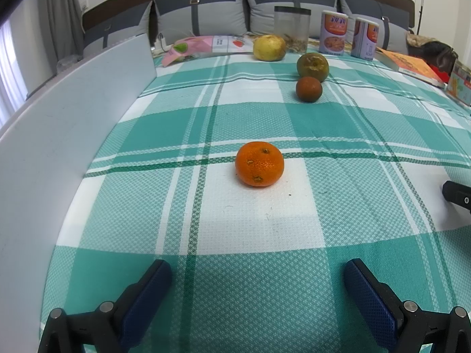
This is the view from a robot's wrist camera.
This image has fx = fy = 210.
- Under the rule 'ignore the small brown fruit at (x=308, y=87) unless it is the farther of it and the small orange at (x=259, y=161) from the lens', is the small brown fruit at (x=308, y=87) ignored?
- No.
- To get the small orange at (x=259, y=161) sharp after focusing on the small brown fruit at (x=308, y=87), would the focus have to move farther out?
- No.
